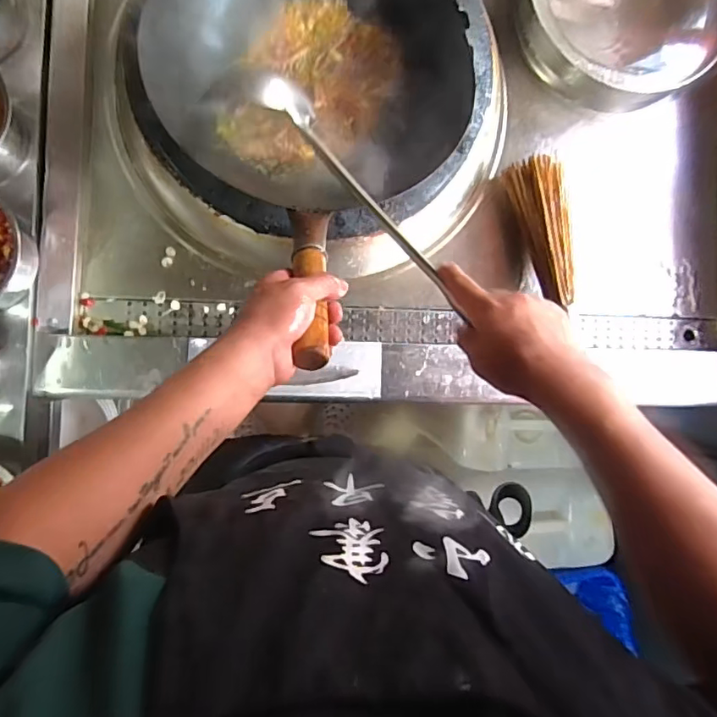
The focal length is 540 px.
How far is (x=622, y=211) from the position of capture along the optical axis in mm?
977

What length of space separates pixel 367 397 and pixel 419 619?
46.6cm

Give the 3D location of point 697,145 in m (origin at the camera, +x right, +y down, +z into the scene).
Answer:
(0.517, -0.329, 0.836)

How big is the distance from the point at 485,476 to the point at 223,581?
0.98 m

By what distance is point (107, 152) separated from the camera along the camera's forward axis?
69.5cm

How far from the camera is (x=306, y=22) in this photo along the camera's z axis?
702 mm

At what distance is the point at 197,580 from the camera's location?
0.26 metres

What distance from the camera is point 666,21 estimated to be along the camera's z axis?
31.85 inches

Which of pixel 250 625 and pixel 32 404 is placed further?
pixel 32 404

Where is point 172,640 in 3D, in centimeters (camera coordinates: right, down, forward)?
(-7.5, 11.3, 22.3)

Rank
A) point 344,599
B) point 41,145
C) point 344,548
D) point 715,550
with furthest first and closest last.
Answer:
point 41,145 > point 715,550 > point 344,548 > point 344,599

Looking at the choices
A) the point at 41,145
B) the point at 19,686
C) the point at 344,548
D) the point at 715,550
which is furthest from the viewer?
the point at 41,145

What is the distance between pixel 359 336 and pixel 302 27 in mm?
424

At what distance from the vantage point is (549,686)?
230 millimetres

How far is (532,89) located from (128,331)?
683mm

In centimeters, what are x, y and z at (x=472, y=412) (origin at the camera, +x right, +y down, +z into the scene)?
(22.4, 10.4, 109.3)

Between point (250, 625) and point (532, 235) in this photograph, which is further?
point (532, 235)

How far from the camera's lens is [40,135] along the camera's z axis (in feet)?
2.12

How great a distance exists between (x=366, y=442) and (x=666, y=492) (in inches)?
44.83

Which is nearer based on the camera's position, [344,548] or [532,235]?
[344,548]

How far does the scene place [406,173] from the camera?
0.60 meters

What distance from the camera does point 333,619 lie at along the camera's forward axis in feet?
0.80

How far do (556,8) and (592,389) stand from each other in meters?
0.67
